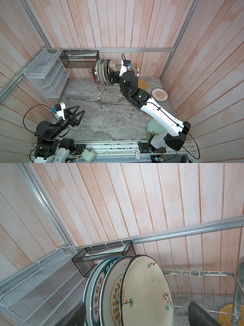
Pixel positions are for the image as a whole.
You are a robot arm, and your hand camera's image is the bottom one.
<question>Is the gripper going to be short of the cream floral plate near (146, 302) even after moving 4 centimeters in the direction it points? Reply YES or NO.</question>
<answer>YES</answer>
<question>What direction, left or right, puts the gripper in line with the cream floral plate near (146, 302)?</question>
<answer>right</answer>
